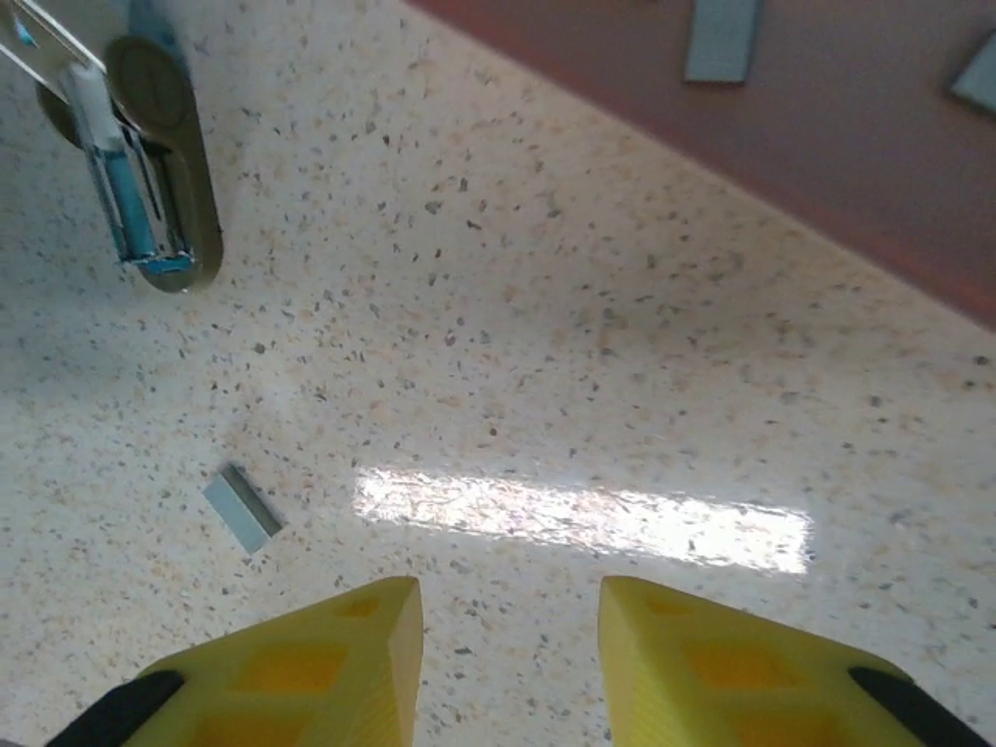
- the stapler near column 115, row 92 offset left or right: Left 0.098 m.
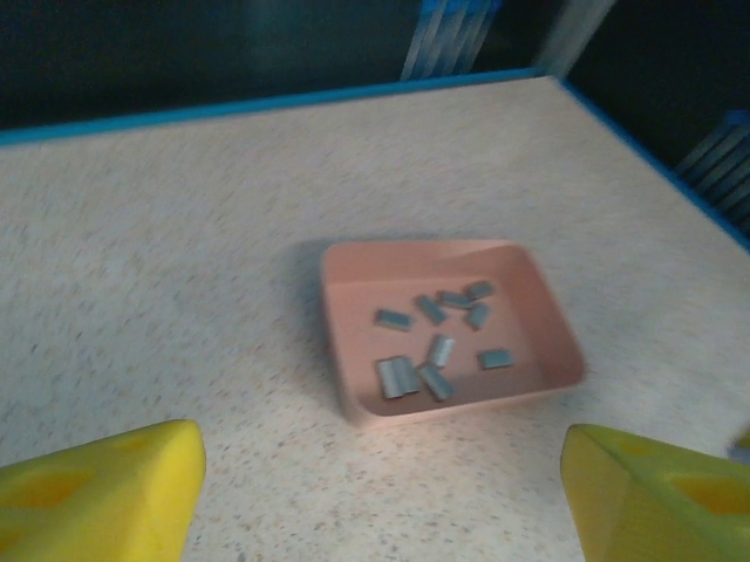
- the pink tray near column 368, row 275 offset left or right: Left 0.011 m.
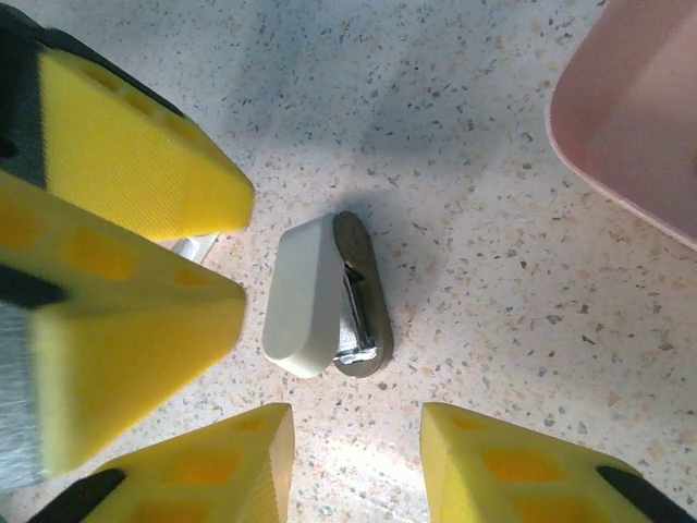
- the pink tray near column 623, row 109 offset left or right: Right 0.087 m.
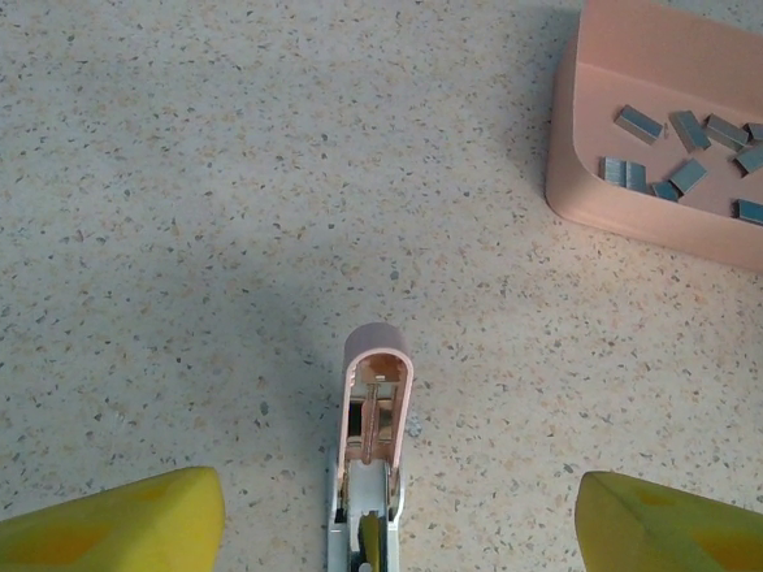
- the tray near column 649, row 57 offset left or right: Right 0.149 m.
